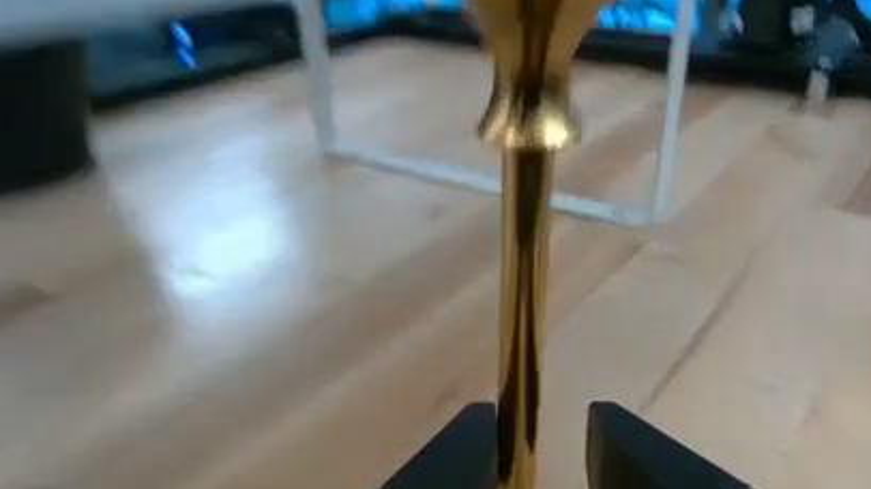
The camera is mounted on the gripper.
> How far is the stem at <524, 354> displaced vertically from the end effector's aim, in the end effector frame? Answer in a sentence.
The TCP, moving up or down in the tool frame to center on the stem at <524, 354>, needs to go 2.1 cm up.
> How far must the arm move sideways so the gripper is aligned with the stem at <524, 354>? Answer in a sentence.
Lining my fingers up with the stem at <524, 354> takes a sideways move of 0.5 cm left.
